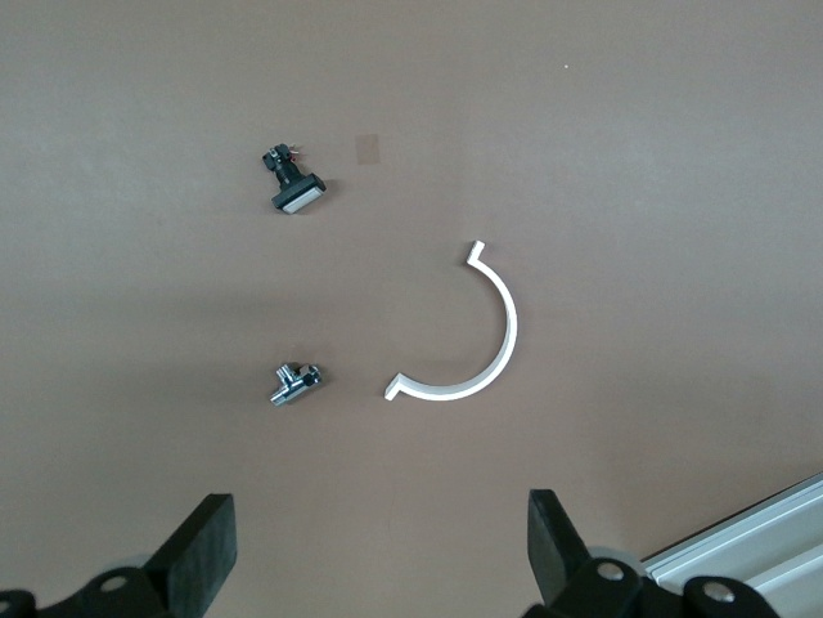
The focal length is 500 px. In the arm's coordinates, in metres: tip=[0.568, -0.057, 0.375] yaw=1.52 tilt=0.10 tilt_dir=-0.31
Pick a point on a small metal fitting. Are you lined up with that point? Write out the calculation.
Small metal fitting: at (298, 380)
Going straight down, the gripper lands at: (414, 308)
Offset right in the image ≈ -0.125 m
Offset up in the image ≈ -0.073 m
Image right, in the arm's axes = (cos(yaw), sin(yaw)) = (cos(1.52), sin(1.52)) = (0.051, 0.999)
Image up, in the arm's axes = (-sin(yaw), cos(yaw)) = (-0.999, 0.051)
Move = offset right × image right + offset up × image up = -0.125 × (0.051, 0.999) + (-0.073) × (-0.999, 0.051) = (0.067, -0.129) m
Target = tip + move = (0.568, -0.057) + (0.067, -0.129) = (0.635, -0.186) m
Length of the move = √(0.067² + (-0.129)²) = 0.145 m
Lined up (within 0.02 m)? 0.145 ≥ 0.02, so no
